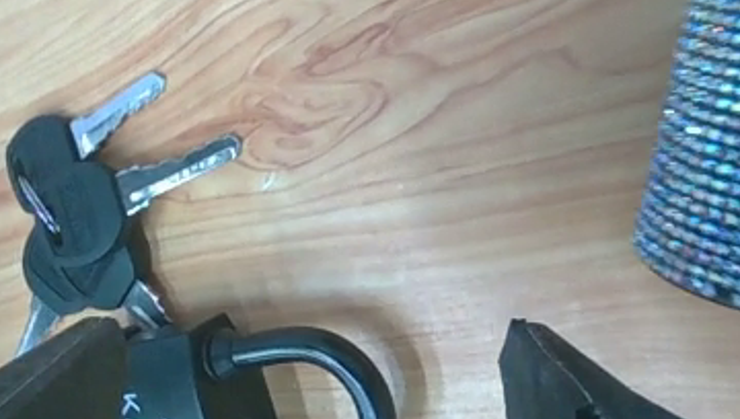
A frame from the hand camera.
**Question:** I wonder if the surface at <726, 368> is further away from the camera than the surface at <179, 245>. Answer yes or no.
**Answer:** No

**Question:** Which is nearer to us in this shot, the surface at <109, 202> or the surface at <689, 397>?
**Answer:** surface at <689, 397>

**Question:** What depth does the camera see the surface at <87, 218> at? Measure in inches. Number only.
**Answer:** 9.0

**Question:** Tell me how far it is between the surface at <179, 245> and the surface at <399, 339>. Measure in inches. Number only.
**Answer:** 2.7

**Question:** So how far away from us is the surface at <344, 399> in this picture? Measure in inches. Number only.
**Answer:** 8.4

